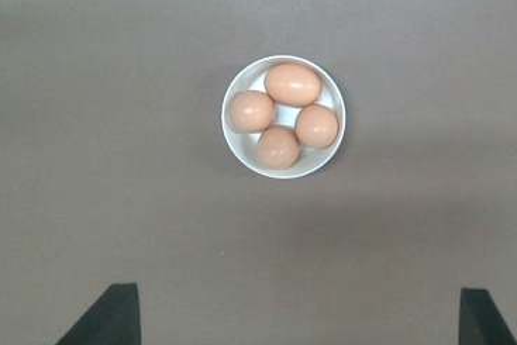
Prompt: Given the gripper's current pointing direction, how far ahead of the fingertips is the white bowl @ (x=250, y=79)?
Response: Around 38.4 centimetres to go.

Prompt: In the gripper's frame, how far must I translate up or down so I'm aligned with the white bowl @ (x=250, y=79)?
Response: The gripper should go 3.8 centimetres up.

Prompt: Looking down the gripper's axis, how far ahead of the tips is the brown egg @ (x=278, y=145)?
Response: The brown egg @ (x=278, y=145) is 36.0 centimetres ahead.

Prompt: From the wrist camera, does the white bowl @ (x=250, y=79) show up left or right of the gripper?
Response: The answer is left.

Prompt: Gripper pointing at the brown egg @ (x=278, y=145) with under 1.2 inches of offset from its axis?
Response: no

